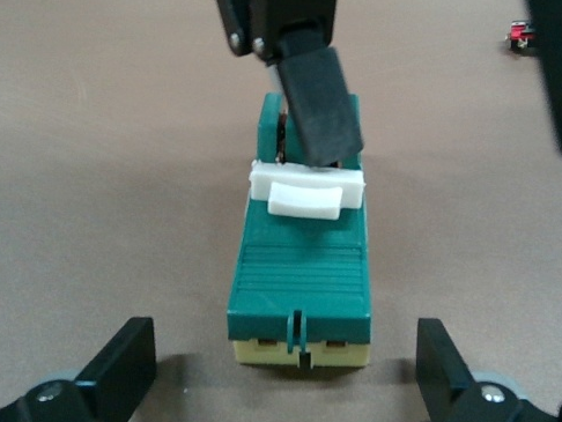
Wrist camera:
In the camera picture, the jaws need to travel toward the switch at column 302, row 264 by going up.
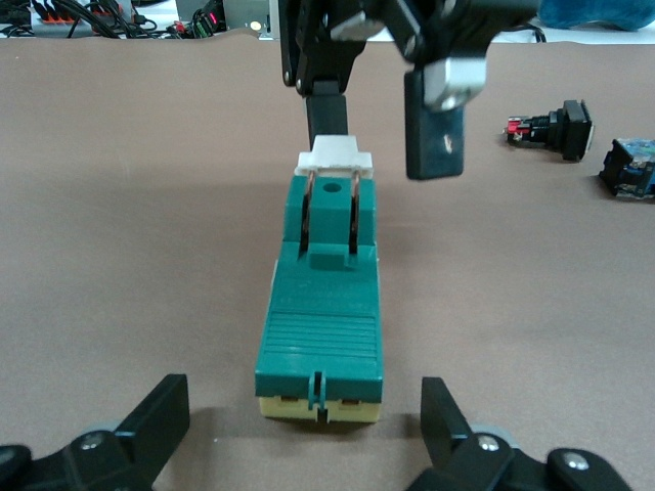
In the camera picture, the jaws need to travel toward the load switch at column 322, row 308 by going up.
